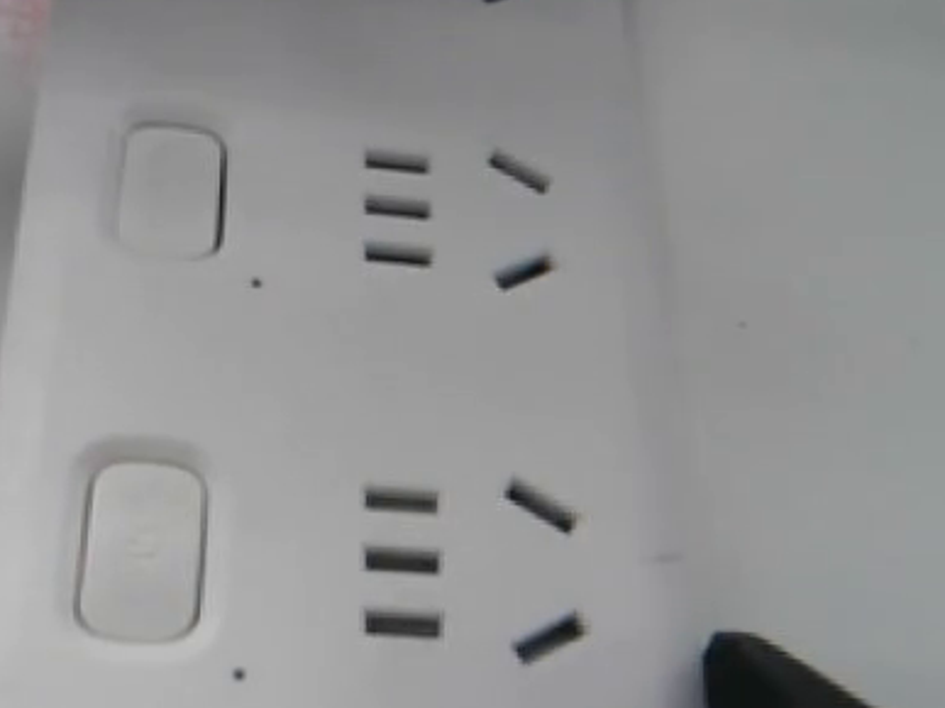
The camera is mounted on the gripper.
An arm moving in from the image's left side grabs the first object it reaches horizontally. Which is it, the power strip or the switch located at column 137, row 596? The switch
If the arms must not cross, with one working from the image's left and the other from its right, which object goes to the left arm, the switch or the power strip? The switch
